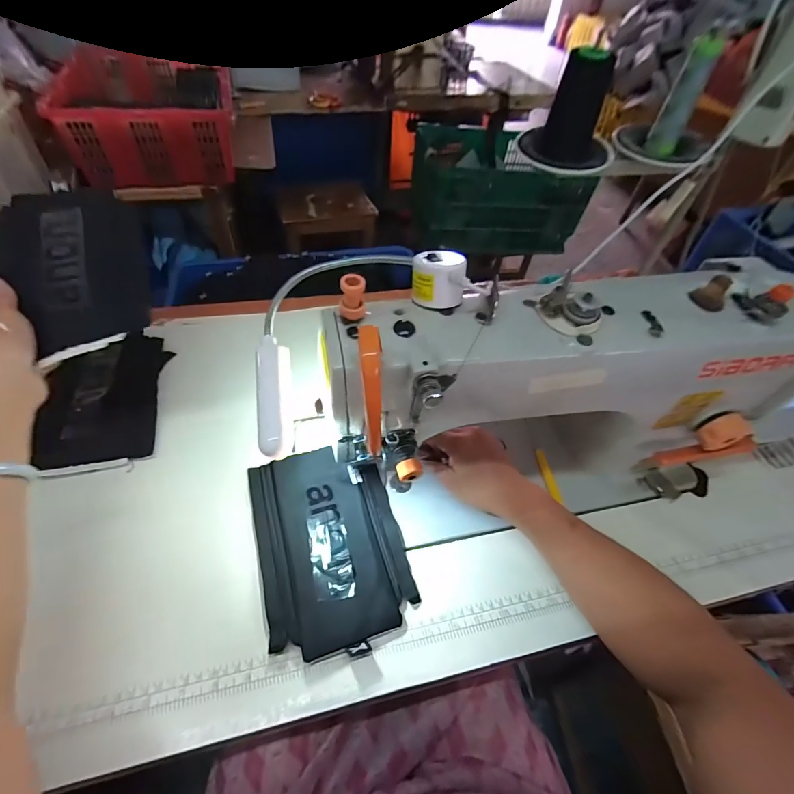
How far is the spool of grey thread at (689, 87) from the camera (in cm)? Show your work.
Endpoints: (714, 31), (652, 157)
Actual size ≈ 17.1 cm
Size in pixels = √((714 - 652)² + (157 - 31)²) = 140 px
Focal length ≈ 400 px
Depth = focal length × actual size / size in pixels = 400 × 17.1 / 140 = 48.9 cm
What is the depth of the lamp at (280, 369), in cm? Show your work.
Endpoints: (257, 440), (497, 282)
Actual size ≈ 21.9 cm
Size in pixels = √((497 - 257)² + (440 - 282)²) = 287 px
Depth = focal length × actual size / size in pixels = 400 × 21.9 / 287 = 30.5 cm
